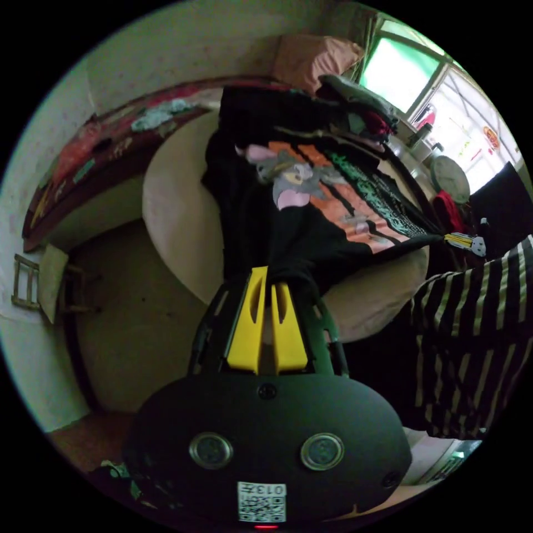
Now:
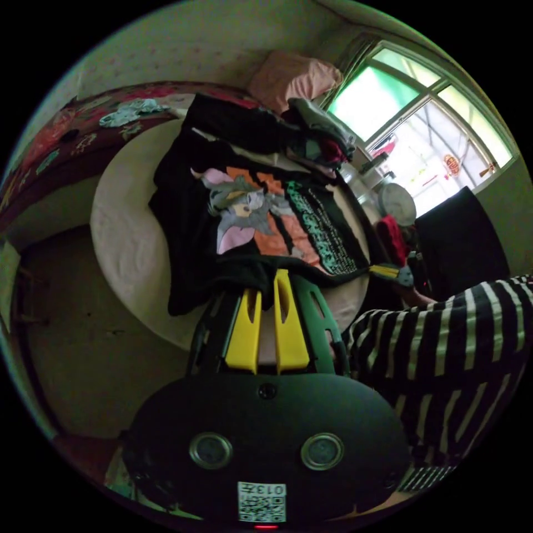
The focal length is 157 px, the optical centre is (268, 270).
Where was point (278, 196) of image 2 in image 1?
[327, 167]
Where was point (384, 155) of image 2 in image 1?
[428, 126]
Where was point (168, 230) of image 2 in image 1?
[217, 202]
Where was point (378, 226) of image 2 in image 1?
[434, 202]
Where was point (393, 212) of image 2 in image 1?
[447, 188]
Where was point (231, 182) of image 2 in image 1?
[274, 156]
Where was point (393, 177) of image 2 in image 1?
[441, 150]
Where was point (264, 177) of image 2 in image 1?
[307, 151]
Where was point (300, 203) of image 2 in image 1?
[352, 171]
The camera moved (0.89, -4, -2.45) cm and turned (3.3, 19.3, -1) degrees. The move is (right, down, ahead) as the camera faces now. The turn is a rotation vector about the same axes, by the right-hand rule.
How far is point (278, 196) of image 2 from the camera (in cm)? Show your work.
Match in image 1: (327, 167)
Lens distortion: too large to triangulate
Depth by eye ≈ 42.5 cm
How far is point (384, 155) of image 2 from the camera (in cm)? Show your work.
Match in image 1: (428, 126)
Lens distortion: too large to triangulate
Depth by eye ≈ 83.9 cm
